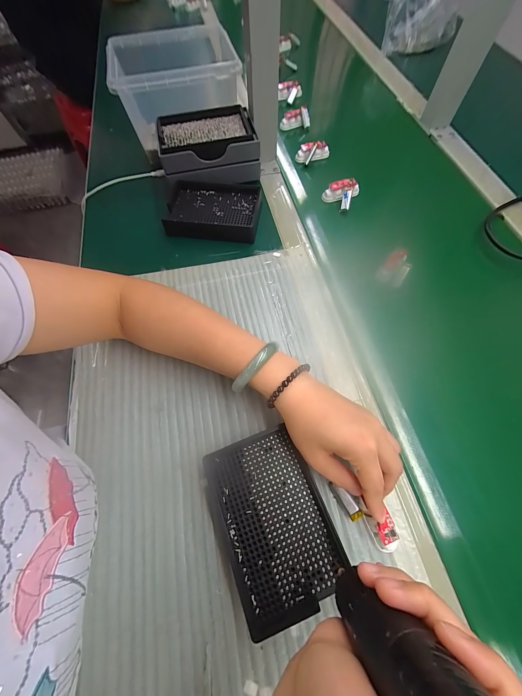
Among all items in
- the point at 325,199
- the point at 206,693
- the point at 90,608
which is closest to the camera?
the point at 206,693

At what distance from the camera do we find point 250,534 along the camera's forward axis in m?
0.23

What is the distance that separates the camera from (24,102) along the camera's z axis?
1513mm

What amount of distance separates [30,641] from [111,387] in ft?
0.68

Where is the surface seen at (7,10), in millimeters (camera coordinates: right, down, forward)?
(-927, -1234, 954)

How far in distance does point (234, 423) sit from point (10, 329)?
0.21 metres

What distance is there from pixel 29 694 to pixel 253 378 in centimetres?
21.2

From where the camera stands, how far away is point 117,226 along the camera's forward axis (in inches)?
19.25

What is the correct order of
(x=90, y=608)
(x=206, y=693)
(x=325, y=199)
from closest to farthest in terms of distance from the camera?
1. (x=206, y=693)
2. (x=90, y=608)
3. (x=325, y=199)

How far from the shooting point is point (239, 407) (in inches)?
11.51

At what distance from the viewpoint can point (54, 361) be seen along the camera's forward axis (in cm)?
117.4

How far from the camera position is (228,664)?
0.682ft

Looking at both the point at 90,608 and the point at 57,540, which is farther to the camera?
the point at 90,608

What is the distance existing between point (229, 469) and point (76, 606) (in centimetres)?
13.1

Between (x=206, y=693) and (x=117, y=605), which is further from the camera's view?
(x=117, y=605)

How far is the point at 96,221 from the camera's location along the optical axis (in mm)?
480

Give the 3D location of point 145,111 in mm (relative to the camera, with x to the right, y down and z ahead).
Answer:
(-189, -387, 428)

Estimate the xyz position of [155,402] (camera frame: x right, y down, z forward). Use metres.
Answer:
(-0.118, 0.061, 0.294)

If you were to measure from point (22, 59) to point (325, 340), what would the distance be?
2259mm

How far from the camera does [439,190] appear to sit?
0.51 m

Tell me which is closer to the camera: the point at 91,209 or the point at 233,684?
the point at 233,684

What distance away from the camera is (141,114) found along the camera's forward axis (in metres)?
0.44

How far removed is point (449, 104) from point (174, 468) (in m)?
0.74
